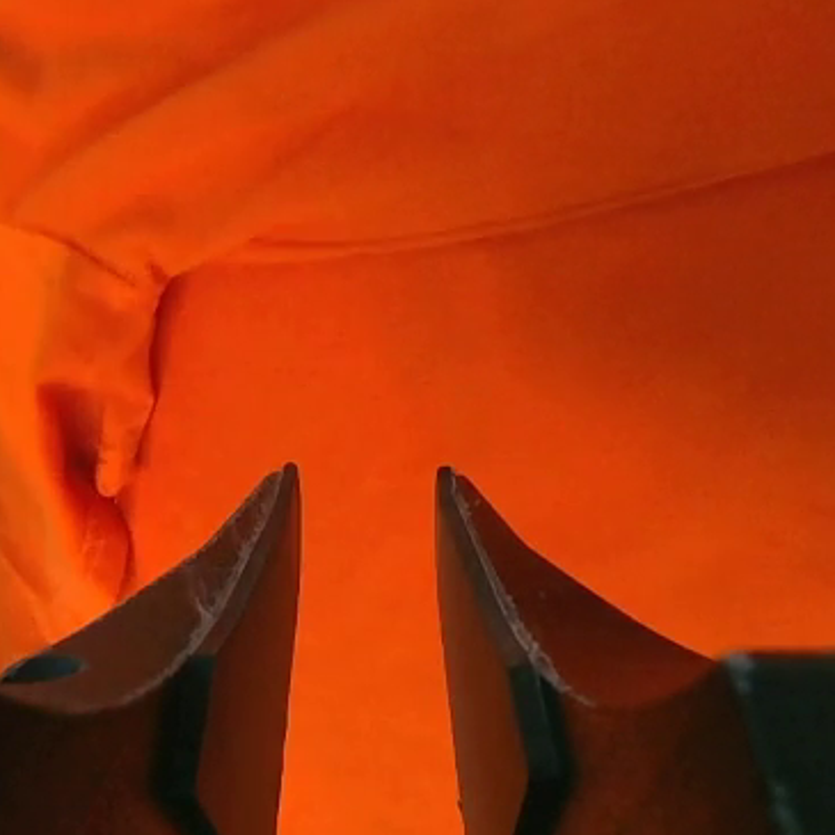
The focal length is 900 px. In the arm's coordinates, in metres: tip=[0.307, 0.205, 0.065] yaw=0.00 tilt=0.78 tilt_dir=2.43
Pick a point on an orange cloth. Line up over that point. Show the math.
Orange cloth: at (643, 172)
Going straight down, the gripper lands at: (510, 396)
Offset right in the picture ≈ 0.024 m
Offset up in the picture ≈ 0.049 m
Picture right, in the arm's axes = (cos(yaw), sin(yaw)) = (cos(0.00), sin(0.00)) = (1.000, 0.000)
Picture up, in the arm's axes = (-sin(yaw), cos(yaw)) = (0.000, 1.000)
Move = offset right · picture right + offset up · picture up = 0.024 · (1.000, 0.000) + 0.049 · (0.000, 1.000) = (0.024, 0.049) m
New position = tip + move = (0.307, 0.205) + (0.024, 0.049) = (0.331, 0.254) m
Length of the move = √(0.024² + 0.049²) = 0.055 m
Lined up to begin with (within 0.02 m)? 0.055 ≥ 0.02, so no
